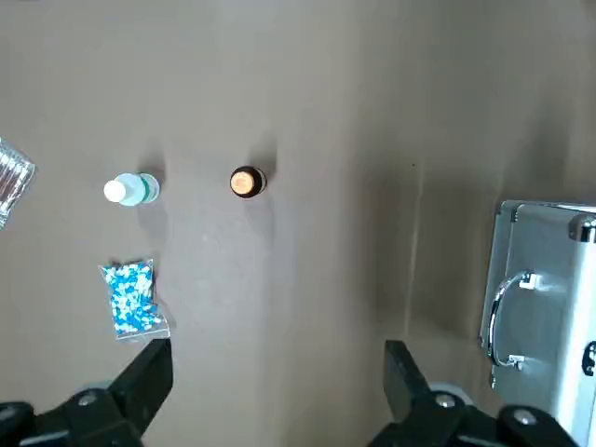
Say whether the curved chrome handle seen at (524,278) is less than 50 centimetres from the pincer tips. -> yep
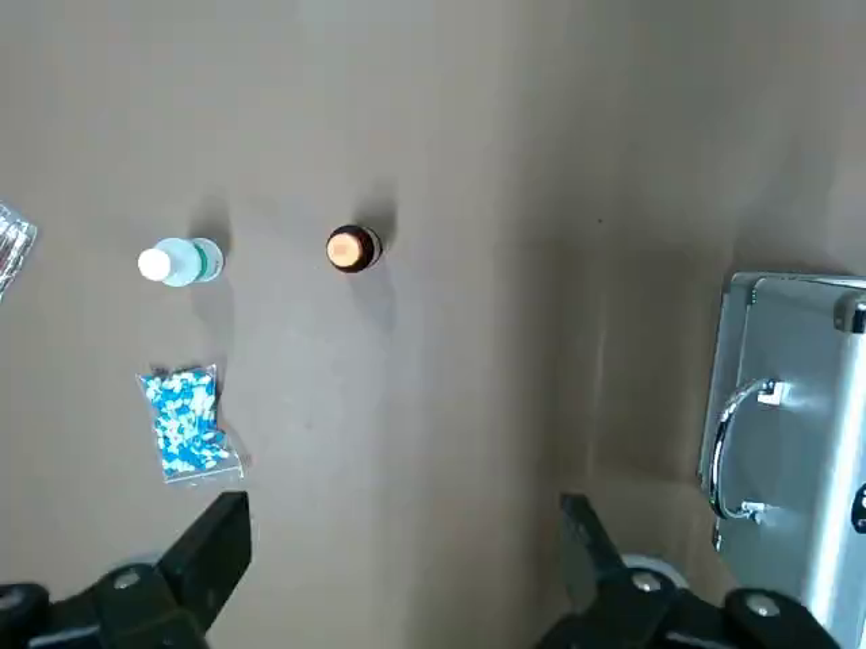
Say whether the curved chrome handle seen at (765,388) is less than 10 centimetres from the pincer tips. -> nope
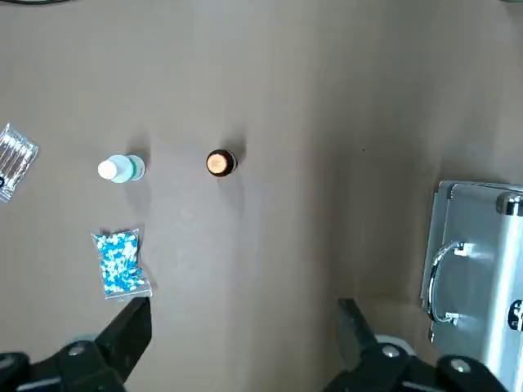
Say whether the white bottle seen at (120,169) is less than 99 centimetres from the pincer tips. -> yep
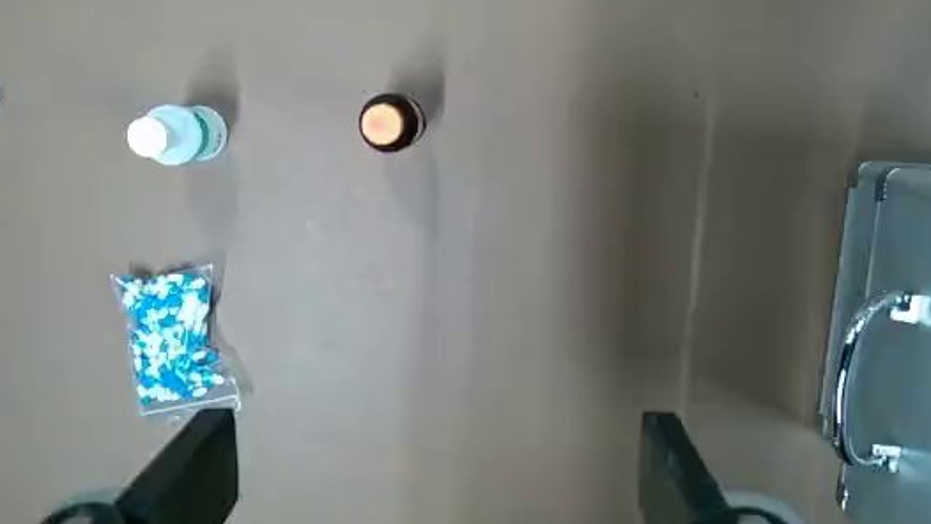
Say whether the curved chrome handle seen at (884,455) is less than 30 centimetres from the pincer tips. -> nope
